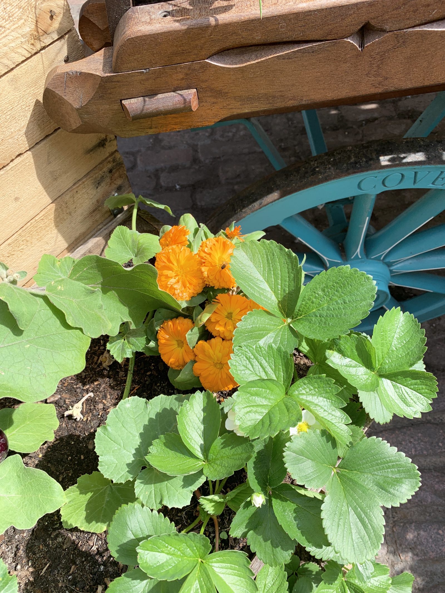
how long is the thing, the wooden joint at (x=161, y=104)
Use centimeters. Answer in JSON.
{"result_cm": 8.5}
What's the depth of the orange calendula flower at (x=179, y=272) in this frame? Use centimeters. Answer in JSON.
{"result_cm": 67.4}
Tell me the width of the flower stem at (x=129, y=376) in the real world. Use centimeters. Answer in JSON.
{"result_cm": 0.7}
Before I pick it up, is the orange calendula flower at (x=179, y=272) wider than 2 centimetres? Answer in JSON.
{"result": true}
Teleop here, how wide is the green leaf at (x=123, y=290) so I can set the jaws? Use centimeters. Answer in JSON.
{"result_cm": 8.7}
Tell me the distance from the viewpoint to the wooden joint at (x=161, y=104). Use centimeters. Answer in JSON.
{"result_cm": 68.9}
